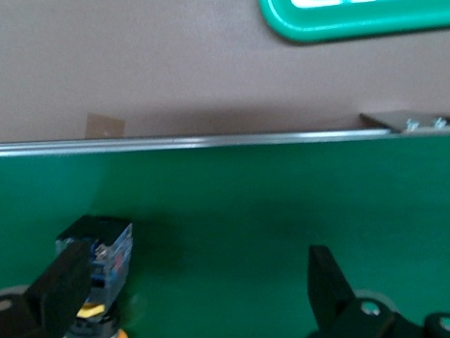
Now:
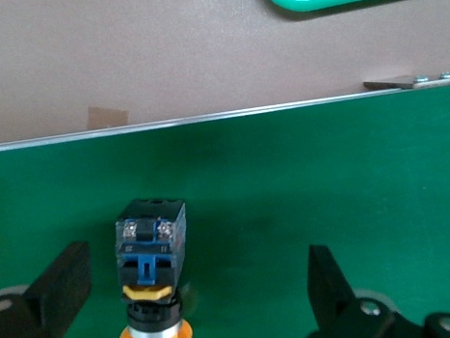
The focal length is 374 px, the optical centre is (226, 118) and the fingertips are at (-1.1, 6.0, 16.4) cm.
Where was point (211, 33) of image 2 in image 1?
[212, 51]
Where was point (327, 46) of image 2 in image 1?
[326, 75]
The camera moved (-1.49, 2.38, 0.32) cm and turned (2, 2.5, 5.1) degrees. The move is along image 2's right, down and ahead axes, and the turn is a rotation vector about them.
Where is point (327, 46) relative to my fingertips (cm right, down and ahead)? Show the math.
Same point in image 1: (326, 75)
Lens distortion: small
With the camera's turn undone = (326, 75) rotated by (-2, -2.5, -5.1) degrees = (305, 81)
Disparity in y = 81 - 46 = 35 px
Pixels from centre = 81 - 118 = -37 px
Depth = (focal length × move down - pixels from centre × move ahead) / disparity = (374 × 2.38 - (-37) × 0.32) / 35 = (890.12 - (-11.84)) / 35 = 901.96 / 35 = 25.8 cm
Right of the camera = (x - centre x) × depth / focal length = (327 - 226) × 25.8 / 374 = 7.0 cm
Down from the camera = (y - centre y) × depth / focal length = (46 - 118) × 25.8 / 374 = -5.0 cm
Offset = (right, down, depth) - fingertips = (7.0, -5.0, 25.8) - (-1.1, 6.0, 16.4) = (8.1, -11.0, 9.4) cm
If I closed now, would that point be between the fingertips? no
